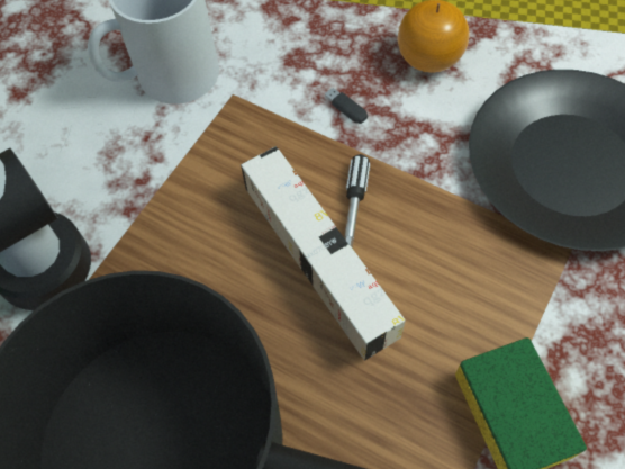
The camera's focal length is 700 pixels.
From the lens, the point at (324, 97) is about 720 mm away.
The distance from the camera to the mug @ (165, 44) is 646 mm.
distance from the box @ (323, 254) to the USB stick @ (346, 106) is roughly 186 mm
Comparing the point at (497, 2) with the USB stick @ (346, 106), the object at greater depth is the point at (497, 2).
